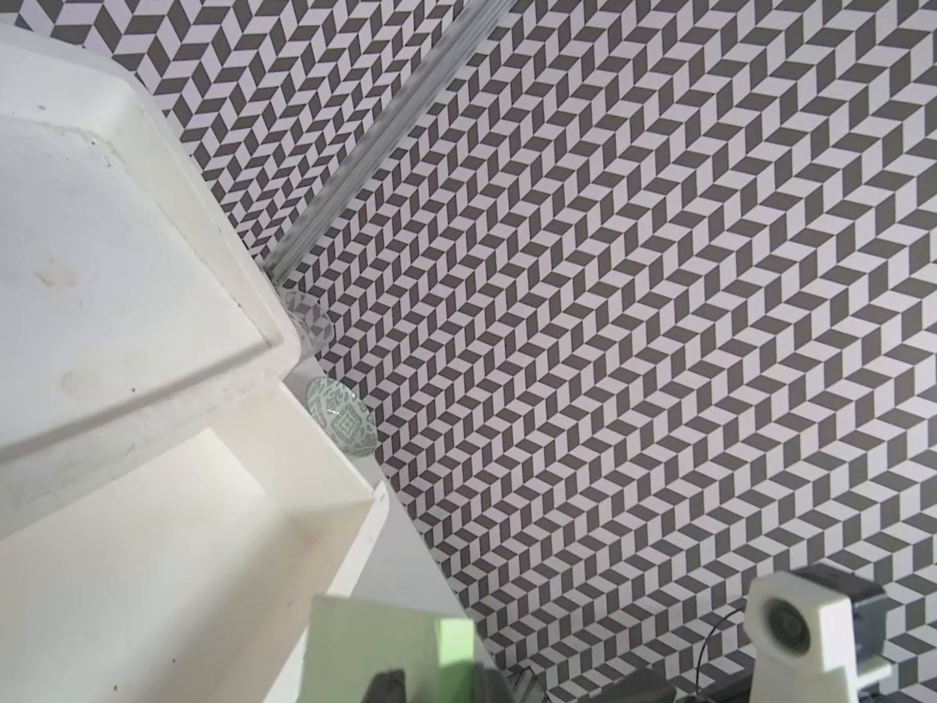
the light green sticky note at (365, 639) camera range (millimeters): 104
